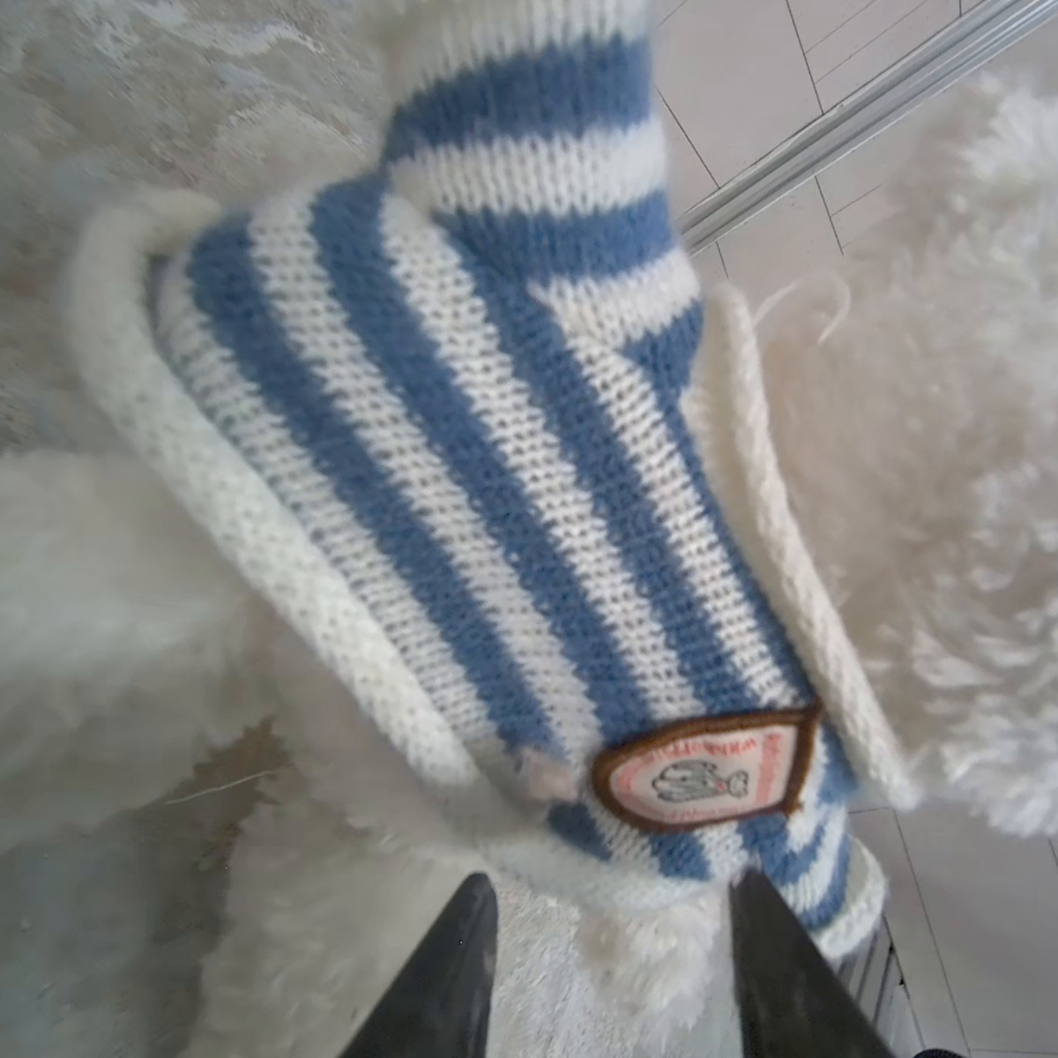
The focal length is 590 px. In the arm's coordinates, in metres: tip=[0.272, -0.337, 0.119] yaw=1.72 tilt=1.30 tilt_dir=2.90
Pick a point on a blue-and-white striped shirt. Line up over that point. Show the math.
Blue-and-white striped shirt: at (493, 512)
Going straight down, the gripper lands at: (241, 952)
Error right in the image ≈ -0.046 m, after correcting for the viewing angle (in raw pixels, the point is right of the landing spot)
Error up in the image ≈ 0.037 m
Image right, in the arm's axes = (cos(yaw), sin(yaw)) = (cos(1.72), sin(1.72)) = (-0.149, 0.989)
Image up, in the arm's axes = (-sin(yaw), cos(yaw)) = (-0.989, -0.149)
Move = error right * image right + error up * image up = -0.046 * (-0.149, 0.989) + 0.037 * (-0.989, -0.149) = (-0.030, -0.051) m
Goal = tip + move = (0.272, -0.337) + (-0.030, -0.051) = (0.242, -0.388) m
Distance to move = sqrt((-0.030)^2 + (-0.051)^2) = 0.059 m
Already lined up (within 0.02 m)? 0.059 >= 0.02, so no
